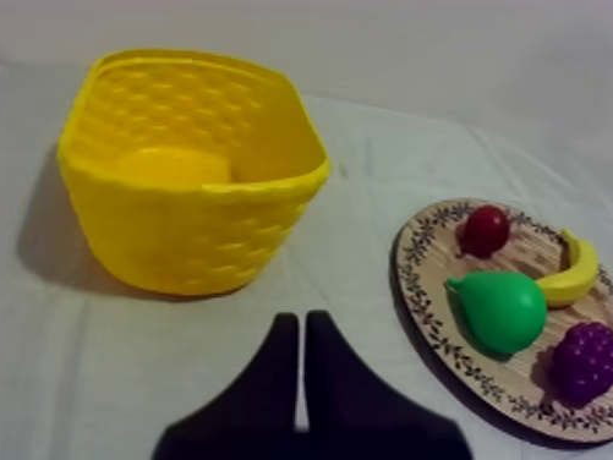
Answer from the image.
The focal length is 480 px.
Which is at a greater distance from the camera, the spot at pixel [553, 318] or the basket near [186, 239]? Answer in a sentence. Between the spot at pixel [553, 318] and the basket near [186, 239], the object deeper in the scene is the spot at pixel [553, 318].
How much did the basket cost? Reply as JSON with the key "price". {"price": "can't tell from the photo"}
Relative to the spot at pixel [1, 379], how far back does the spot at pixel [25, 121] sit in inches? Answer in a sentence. Relative to the camera, the spot at pixel [25, 121] is deeper than the spot at pixel [1, 379] by 8.7 inches.
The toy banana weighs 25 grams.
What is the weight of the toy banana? The toy banana weighs 25 grams.
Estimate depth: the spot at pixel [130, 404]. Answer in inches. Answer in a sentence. The spot at pixel [130, 404] lies at roughly 10.8 inches from the camera.
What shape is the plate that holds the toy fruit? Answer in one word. Round
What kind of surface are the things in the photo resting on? They are resting on a surface covered with a plain, pale cloth.
